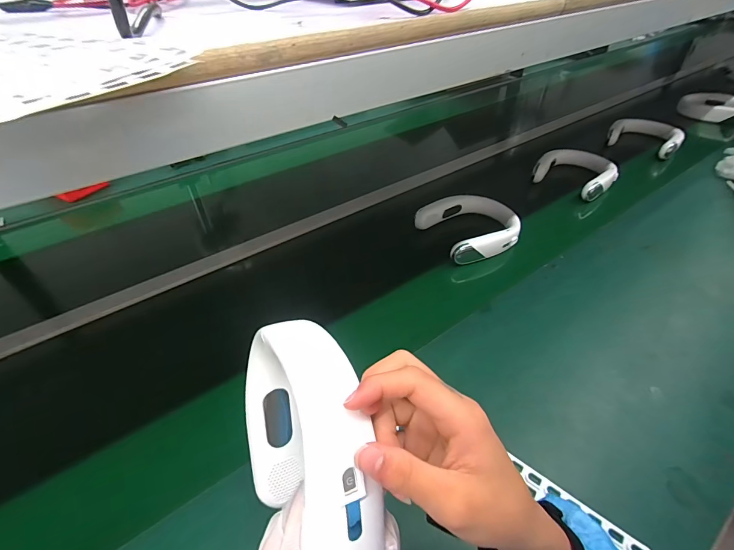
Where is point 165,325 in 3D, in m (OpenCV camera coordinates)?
(-0.436, 0.109, 0.803)

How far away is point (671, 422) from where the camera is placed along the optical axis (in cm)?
50.1

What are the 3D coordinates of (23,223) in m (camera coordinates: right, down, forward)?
(-0.847, -0.127, 0.915)

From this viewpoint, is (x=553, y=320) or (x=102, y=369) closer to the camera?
(x=553, y=320)

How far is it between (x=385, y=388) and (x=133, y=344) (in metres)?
0.74

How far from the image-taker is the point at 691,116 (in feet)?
4.53

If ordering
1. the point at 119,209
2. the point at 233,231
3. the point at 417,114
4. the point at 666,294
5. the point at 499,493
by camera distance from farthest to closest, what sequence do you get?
the point at 417,114 → the point at 233,231 → the point at 119,209 → the point at 666,294 → the point at 499,493

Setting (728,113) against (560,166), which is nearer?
(560,166)

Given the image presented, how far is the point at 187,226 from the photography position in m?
1.21

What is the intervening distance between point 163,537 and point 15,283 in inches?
35.14

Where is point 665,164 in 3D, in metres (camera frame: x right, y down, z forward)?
(0.931, -0.346, 1.155)

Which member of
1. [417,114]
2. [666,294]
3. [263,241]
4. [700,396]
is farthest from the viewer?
[417,114]

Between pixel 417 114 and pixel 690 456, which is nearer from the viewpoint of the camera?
pixel 690 456

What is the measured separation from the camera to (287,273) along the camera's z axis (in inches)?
37.33

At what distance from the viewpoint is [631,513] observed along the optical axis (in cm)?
42.6

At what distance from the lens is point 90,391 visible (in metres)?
0.70

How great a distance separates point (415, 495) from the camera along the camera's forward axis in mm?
193

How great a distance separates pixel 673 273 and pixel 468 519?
0.75 metres

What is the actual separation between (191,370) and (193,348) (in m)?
0.05

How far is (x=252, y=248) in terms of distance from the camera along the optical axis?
0.90 meters

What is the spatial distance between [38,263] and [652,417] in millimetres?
1343

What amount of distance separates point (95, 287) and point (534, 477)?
1.18 m

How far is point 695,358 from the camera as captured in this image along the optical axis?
56.8 cm
